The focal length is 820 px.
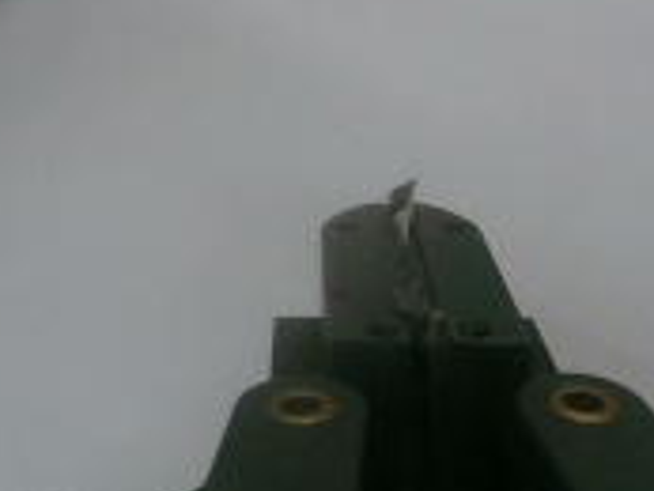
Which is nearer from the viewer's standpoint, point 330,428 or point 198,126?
point 330,428

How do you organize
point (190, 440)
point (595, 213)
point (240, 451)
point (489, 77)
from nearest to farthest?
point (240, 451), point (190, 440), point (595, 213), point (489, 77)

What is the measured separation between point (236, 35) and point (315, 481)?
0.175m

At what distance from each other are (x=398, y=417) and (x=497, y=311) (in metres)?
0.015

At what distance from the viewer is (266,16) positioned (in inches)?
8.87

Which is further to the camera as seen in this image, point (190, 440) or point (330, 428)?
point (190, 440)

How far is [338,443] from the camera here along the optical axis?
68mm

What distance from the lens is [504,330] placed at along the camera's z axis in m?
0.083

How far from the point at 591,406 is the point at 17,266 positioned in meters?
0.131

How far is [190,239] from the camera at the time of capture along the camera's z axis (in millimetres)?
178

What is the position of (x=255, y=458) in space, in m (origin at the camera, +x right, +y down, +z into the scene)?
(-0.006, 0.017, 0.065)

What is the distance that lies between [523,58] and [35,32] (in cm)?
13.1

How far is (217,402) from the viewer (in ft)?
0.508

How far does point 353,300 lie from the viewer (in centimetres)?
9.0

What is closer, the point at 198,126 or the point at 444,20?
the point at 198,126

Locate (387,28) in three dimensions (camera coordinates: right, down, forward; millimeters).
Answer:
(17, -60, 225)

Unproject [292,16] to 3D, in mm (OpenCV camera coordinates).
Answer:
(-9, -64, 226)

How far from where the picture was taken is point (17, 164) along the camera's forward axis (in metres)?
0.188

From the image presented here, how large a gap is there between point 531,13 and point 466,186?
0.073 metres

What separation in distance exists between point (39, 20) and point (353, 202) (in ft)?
0.340

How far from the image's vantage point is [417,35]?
22.4 centimetres

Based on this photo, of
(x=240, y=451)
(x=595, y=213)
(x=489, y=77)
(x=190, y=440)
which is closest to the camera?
(x=240, y=451)

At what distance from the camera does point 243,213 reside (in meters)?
0.183
